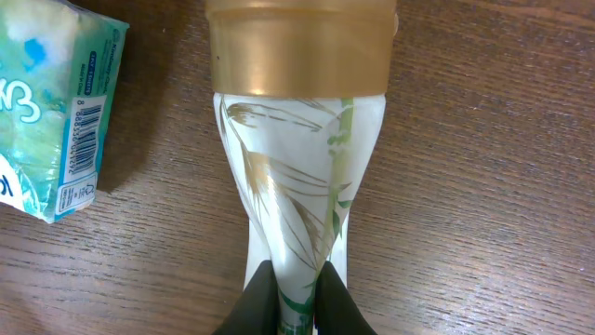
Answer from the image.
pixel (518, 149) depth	11 cm.
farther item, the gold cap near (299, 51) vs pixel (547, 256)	Pixel (547, 256).
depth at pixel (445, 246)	12 cm.
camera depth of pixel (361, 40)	8 cm.
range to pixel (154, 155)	13 cm.
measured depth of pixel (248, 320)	6 cm.
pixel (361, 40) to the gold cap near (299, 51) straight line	2 cm.
